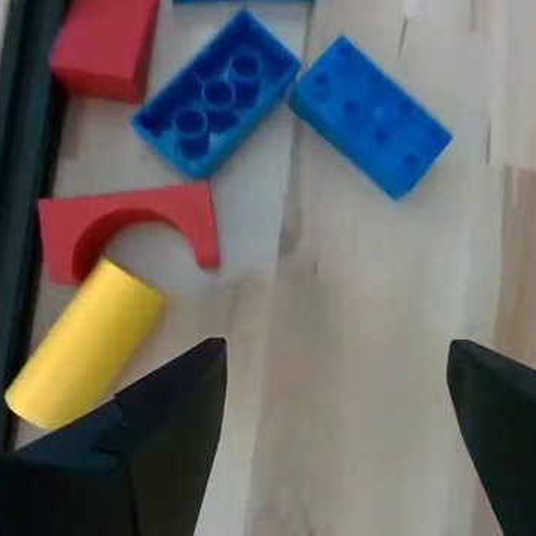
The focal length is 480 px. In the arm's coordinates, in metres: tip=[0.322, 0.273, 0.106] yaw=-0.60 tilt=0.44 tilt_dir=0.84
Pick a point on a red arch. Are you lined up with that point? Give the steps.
Red arch: at (128, 204)
Where the gripper would land: (303, 337)
Gap right in the picture ≈ -0.065 m
Gap up in the picture ≈ 0.049 m
Picture right, in the arm's axes = (cos(yaw), sin(yaw)) = (cos(-0.60), sin(-0.60)) = (0.825, -0.565)
Picture up, in the arm's axes = (-sin(yaw), cos(yaw)) = (0.565, 0.825)
Move = gap right * picture right + gap up * picture up = -0.065 * (0.825, -0.565) + 0.049 * (0.565, 0.825) = (-0.026, 0.077) m
Target = tip + move = (0.322, 0.273) + (-0.026, 0.077) = (0.296, 0.350) m
Length of the move = sqrt((-0.026)^2 + 0.077^2) = 0.081 m
Lined up (within 0.02 m)? 0.081 >= 0.02, so no
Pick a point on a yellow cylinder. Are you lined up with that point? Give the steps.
Yellow cylinder: at (85, 346)
Where the gripper would land: (303, 337)
Gap right in the picture ≈ -0.079 m
Gap up in the picture ≈ -0.001 m
Picture right, in the arm's axes = (cos(yaw), sin(yaw)) = (cos(-0.60), sin(-0.60)) = (0.825, -0.565)
Picture up, in the arm's axes = (-sin(yaw), cos(yaw)) = (0.565, 0.825)
Move = gap right * picture right + gap up * picture up = -0.079 * (0.825, -0.565) + (-0.001) * (0.565, 0.825) = (-0.066, 0.044) m
Target = tip + move = (0.322, 0.273) + (-0.066, 0.044) = (0.256, 0.317) m
Length of the move = sqrt((-0.066)^2 + 0.044^2) = 0.079 m
Lined up (within 0.02 m)? 0.079 >= 0.02, so no
